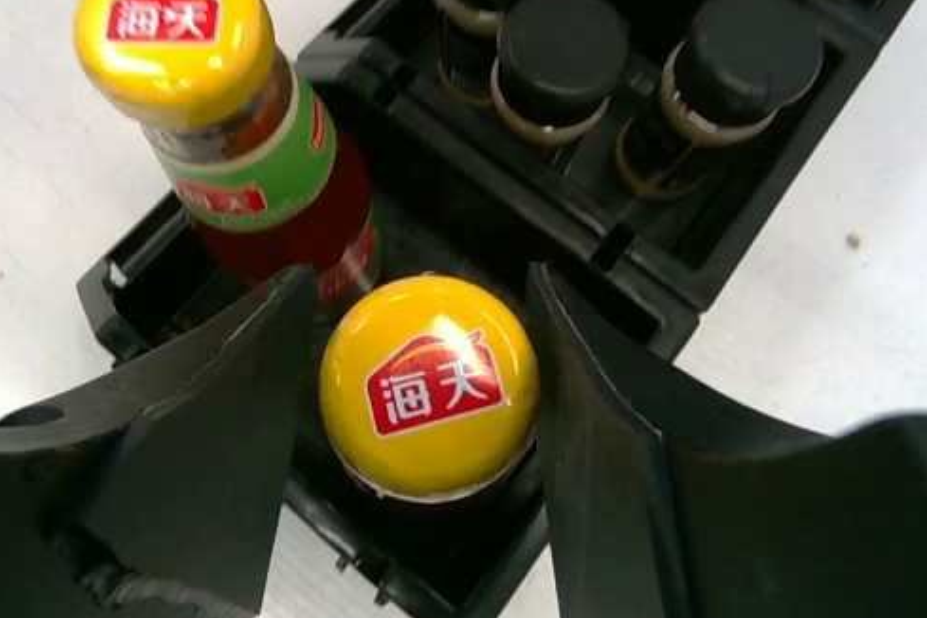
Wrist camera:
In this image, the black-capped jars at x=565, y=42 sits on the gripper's right.
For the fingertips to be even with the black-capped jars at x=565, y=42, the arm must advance 9.7 cm.
